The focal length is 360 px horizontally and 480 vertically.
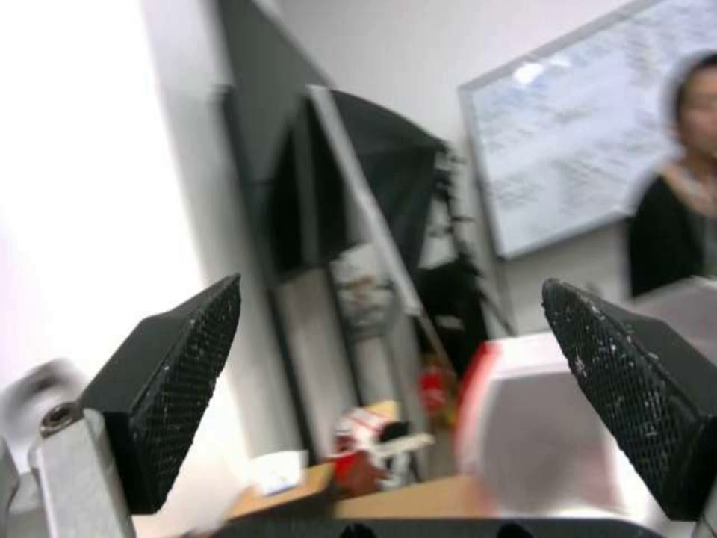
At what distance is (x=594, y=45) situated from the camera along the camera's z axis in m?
2.126

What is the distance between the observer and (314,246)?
3.301 ft

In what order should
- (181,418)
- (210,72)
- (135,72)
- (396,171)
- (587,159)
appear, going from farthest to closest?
(587,159) → (396,171) → (210,72) → (135,72) → (181,418)

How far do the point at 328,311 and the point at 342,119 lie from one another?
54.4cm

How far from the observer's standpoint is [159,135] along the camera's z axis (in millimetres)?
831

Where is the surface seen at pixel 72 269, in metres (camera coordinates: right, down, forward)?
(-0.736, 0.002, 0.920)

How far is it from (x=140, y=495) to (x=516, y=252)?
2.502 meters

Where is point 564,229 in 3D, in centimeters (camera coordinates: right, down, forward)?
(128.6, -18.6, 226.4)

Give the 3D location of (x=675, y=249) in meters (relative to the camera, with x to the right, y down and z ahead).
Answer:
(1.201, -0.053, 1.363)

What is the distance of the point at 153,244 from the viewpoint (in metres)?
0.863

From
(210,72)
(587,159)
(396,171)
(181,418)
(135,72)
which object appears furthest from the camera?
(587,159)

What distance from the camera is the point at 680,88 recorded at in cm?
128.7

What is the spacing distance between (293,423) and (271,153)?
1.923ft

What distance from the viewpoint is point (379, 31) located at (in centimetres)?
254.1

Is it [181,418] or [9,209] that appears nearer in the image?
[181,418]

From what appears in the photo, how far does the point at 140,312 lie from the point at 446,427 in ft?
6.723

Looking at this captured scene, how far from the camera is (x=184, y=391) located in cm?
8.8

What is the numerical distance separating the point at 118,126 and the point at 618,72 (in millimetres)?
2518

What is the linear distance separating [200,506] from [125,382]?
3.111 ft

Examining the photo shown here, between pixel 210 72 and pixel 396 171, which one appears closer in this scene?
pixel 210 72

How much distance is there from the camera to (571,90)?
2.167 metres

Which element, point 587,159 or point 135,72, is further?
point 587,159

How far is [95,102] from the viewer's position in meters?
0.861
